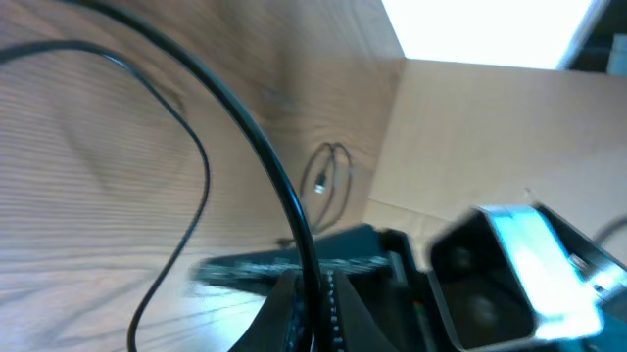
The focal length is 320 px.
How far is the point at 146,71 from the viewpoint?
0.271 metres

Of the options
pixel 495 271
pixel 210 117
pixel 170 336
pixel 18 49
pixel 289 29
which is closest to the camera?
pixel 495 271

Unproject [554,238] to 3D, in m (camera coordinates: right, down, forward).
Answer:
(0.072, 0.019, 0.095)

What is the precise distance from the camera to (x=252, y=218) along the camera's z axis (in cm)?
45.4

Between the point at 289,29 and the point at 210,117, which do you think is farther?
the point at 289,29

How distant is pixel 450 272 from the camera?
0.124 m

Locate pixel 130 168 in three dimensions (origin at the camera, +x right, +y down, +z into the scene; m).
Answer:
(-0.164, -0.007, 0.280)

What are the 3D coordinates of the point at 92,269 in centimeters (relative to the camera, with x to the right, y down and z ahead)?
(-19.2, 8.0, 27.1)

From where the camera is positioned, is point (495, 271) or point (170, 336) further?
point (170, 336)

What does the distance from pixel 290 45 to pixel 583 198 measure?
0.717 m

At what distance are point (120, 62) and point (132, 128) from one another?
0.054 m

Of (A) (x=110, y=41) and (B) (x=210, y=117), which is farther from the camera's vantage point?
(B) (x=210, y=117)

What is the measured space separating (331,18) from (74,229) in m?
0.449

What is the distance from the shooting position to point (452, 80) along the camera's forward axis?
836mm

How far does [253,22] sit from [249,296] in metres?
0.390

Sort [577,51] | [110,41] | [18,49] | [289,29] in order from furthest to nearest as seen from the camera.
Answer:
[577,51], [289,29], [110,41], [18,49]

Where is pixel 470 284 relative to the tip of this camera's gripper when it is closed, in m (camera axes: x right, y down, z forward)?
(0.056, 0.005, 0.018)

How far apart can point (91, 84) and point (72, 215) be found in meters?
0.103

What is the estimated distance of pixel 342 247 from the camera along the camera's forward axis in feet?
0.484

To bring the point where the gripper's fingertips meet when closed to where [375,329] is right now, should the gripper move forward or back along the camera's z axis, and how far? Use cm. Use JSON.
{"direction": "back", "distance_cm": 3.3}

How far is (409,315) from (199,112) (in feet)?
0.923

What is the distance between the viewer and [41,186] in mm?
226

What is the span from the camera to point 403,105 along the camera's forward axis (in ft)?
2.905

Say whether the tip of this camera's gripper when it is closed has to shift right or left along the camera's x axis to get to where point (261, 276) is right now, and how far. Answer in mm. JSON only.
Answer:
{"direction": "left", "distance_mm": 23}

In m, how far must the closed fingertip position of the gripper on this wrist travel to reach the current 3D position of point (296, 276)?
0.010

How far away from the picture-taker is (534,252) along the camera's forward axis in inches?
3.67

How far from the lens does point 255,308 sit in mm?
519
